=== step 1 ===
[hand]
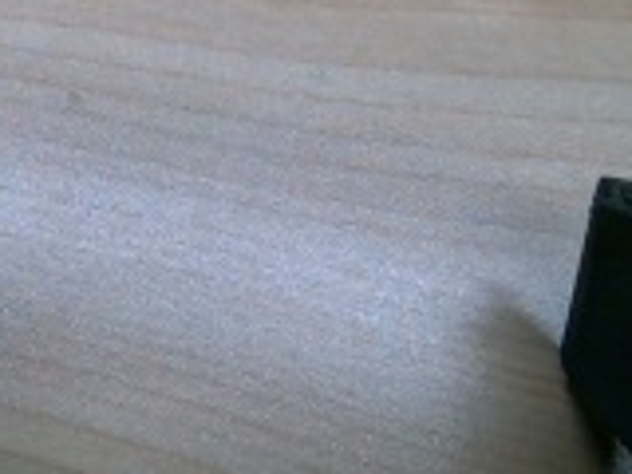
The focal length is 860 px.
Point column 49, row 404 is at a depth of 9.4 centimeters.
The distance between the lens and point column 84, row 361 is 9.7 centimeters.
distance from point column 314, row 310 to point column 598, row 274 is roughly 3.1 centimeters
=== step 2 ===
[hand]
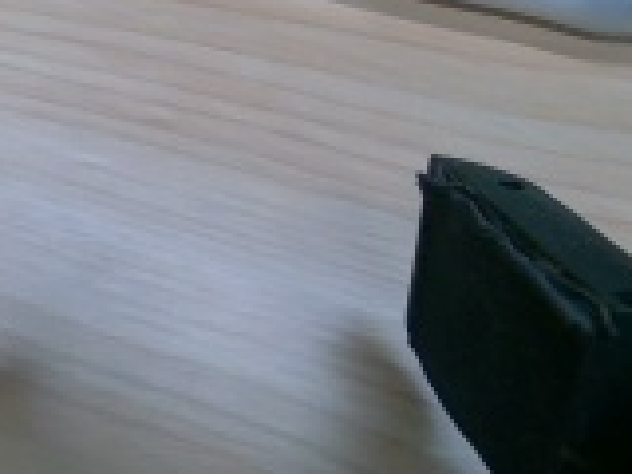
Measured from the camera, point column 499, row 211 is 8.7 centimeters away.
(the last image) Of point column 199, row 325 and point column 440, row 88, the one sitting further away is point column 440, row 88.
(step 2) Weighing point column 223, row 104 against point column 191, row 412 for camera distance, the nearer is point column 191, row 412.
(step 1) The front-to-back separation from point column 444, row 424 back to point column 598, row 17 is 2.8 centimeters.
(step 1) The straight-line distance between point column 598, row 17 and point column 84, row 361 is 8.7 centimeters.
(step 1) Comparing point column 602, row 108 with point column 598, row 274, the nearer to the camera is point column 598, row 274.
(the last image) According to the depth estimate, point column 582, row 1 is 14.4 centimeters from the camera.
